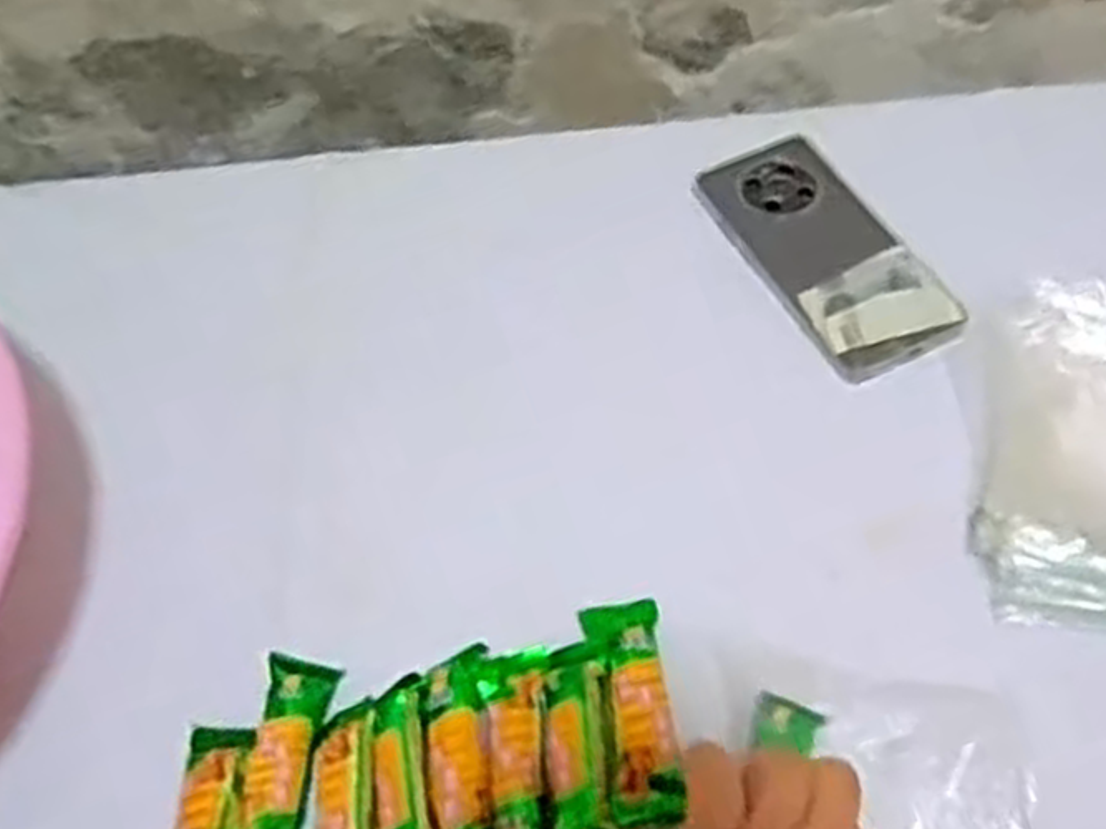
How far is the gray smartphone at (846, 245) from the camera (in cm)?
67.7
